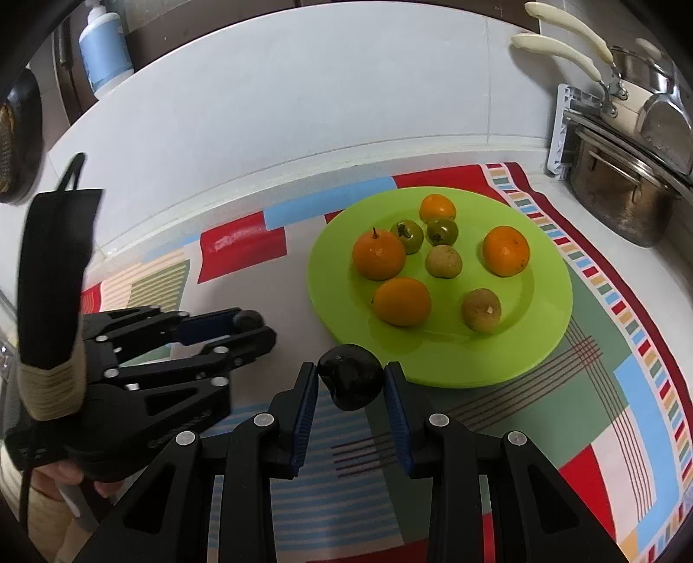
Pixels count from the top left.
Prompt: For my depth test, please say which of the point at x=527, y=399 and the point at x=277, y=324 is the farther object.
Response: point at x=277, y=324

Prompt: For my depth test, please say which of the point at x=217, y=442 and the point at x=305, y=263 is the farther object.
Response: point at x=305, y=263

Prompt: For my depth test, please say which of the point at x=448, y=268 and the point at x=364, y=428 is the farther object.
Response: point at x=448, y=268

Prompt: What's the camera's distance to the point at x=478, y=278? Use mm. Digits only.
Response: 196

